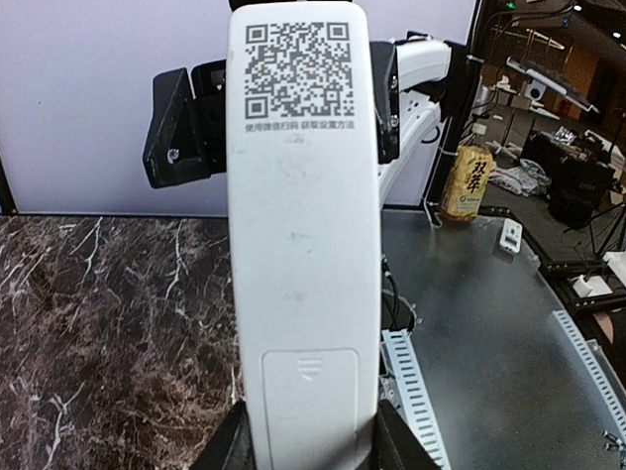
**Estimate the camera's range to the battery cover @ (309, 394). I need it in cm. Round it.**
That's 8 centimetres.

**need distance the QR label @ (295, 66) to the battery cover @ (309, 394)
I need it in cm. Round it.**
Looks like 8 centimetres.

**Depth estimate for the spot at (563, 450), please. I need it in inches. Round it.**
The depth is 12 inches.

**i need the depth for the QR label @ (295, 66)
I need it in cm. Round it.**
It's roughly 7 centimetres from the lens.

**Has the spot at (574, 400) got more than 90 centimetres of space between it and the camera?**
No

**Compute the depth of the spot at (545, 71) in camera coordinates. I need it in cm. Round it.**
45 centimetres from the camera.

